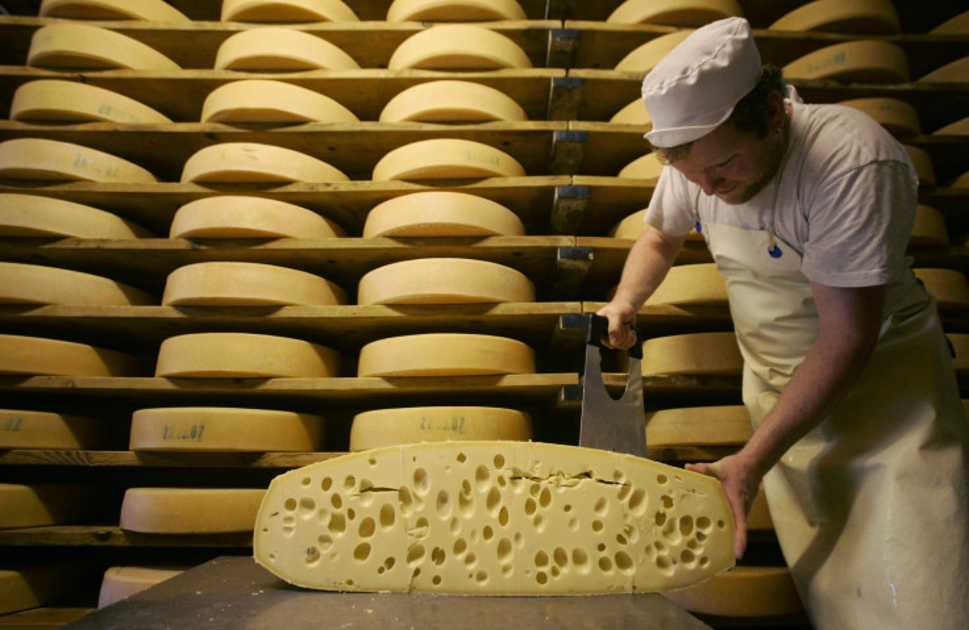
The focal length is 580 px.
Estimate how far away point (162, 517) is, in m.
1.34
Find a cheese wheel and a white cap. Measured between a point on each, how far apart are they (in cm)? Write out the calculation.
Cheese wheel: at (225, 430), depth ≈ 136.7 cm
White cap: at (701, 82), depth ≈ 98.8 cm
Offset across the image ≈ 118.3 cm
Depth offset = 136.7 - 98.8 = 37.9 cm
Straight-line distance = sqrt(offset across the image^2 + depth offset^2) = sqrt(118.3^2 + 37.9^2) = 124.2 cm
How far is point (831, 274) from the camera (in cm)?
98.0
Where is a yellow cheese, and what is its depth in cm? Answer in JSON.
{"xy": [494, 521], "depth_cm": 97.1}
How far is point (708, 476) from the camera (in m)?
1.00
